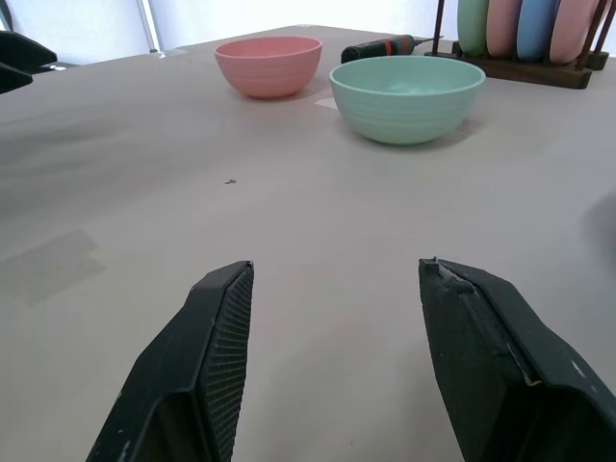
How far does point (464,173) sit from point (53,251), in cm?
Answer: My estimate is 29.0 centimeters.
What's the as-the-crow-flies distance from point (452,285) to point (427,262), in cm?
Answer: About 2.1 centimeters apart.
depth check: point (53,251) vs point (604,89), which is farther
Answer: Point (604,89) is further away.
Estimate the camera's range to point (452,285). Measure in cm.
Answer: Depth: 7.9 centimeters.
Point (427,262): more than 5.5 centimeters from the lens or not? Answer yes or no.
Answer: yes
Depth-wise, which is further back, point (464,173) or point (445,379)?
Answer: It would be point (464,173).
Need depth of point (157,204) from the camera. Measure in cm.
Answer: Approximately 27.2 centimeters.
